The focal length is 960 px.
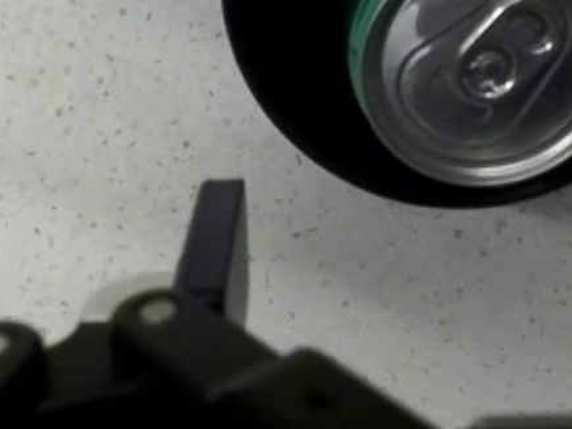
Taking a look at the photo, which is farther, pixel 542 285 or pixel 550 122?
pixel 542 285

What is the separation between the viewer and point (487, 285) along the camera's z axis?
1.138ft

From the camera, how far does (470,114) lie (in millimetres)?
197

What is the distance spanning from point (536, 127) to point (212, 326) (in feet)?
0.360

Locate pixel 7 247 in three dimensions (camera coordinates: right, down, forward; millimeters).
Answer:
(-104, 12, 365)

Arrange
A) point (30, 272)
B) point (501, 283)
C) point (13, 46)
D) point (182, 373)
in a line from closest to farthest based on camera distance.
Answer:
point (182, 373) < point (13, 46) < point (501, 283) < point (30, 272)

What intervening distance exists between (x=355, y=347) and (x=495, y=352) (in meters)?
0.052

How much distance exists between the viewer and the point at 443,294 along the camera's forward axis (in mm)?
351

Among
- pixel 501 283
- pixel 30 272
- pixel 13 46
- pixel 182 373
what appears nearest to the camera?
pixel 182 373

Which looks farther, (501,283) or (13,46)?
(501,283)

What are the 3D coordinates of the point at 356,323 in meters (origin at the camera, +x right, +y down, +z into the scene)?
(0.027, 0.040, 0.362)

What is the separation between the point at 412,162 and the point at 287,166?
13.3 cm

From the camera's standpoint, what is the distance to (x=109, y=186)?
346 mm

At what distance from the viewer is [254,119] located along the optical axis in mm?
326

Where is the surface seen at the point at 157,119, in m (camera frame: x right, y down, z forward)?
(-0.044, -0.033, 0.331)

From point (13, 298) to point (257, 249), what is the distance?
99 mm

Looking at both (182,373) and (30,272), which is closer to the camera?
(182,373)

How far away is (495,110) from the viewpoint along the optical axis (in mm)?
197

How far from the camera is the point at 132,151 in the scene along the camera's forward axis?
0.338 metres

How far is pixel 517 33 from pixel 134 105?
17.2cm

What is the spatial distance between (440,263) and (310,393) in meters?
0.257

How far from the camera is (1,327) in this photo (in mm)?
114

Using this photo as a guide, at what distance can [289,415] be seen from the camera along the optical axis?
0.090 metres
